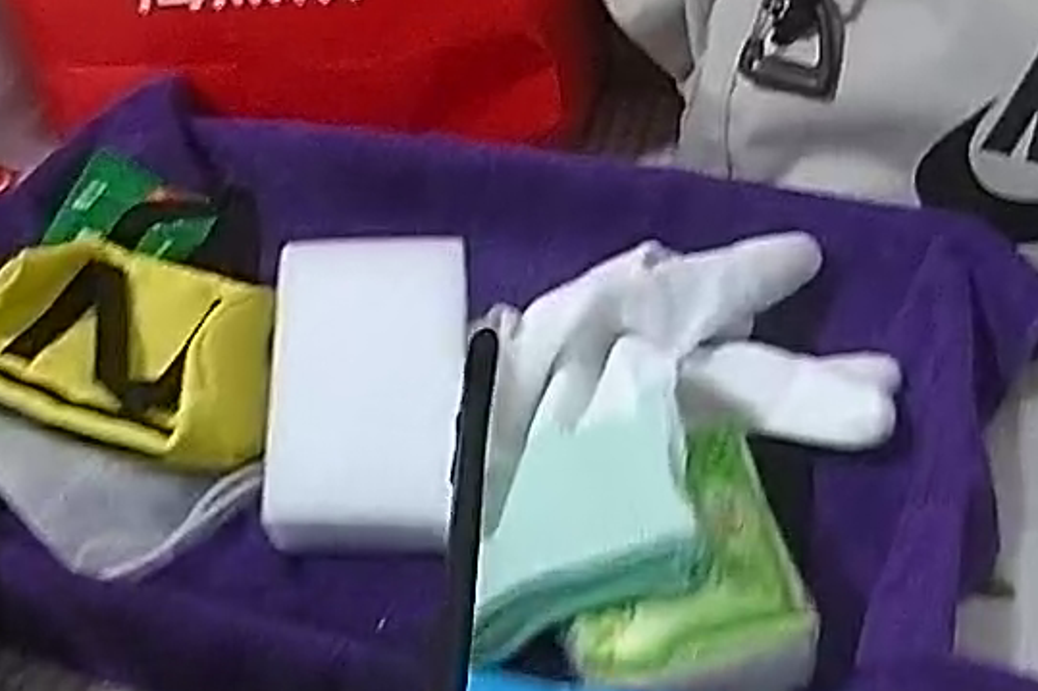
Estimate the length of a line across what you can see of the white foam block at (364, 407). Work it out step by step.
Real span ≈ 8.4 cm
Edges: (354, 550), (376, 239)
Apparent span = √((376 - 354)² + (550 - 239)²) = 312 px
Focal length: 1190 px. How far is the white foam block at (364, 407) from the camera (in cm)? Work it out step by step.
Distance = focal length × real span / apparent span = 1190 × 8.4 / 312 = 32.0 cm
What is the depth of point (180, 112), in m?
0.435
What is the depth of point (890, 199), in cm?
35.7
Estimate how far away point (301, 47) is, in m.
0.423
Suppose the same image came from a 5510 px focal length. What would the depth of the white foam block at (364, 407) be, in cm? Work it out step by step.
Distance = focal length × real span / apparent span = 5510 × 8.4 / 312 = 148.3 cm
